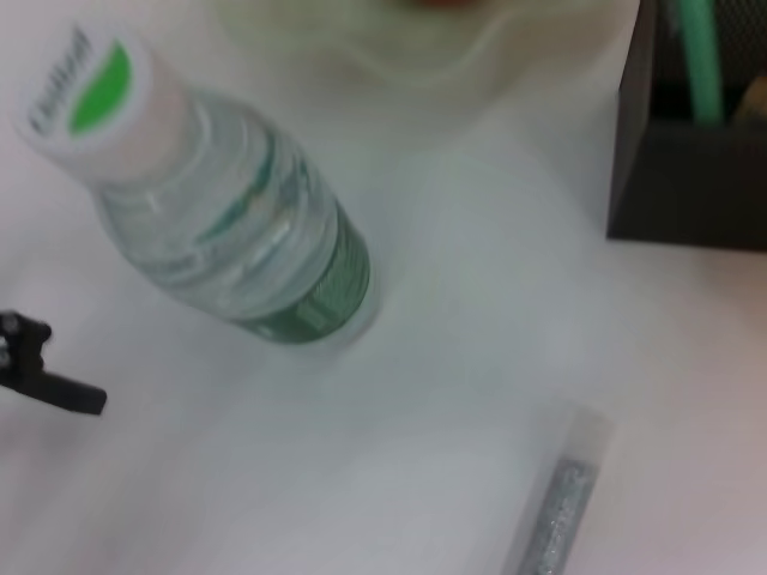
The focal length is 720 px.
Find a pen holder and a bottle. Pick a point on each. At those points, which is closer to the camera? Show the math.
Pen holder: at (688, 180), depth ≈ 22.5 cm
Bottle: at (211, 200), depth ≈ 17.5 cm
Compare the depths: 17.5 < 22.5
Answer: bottle
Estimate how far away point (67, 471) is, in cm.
30.5
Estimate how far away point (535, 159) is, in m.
0.31
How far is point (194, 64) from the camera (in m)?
0.35
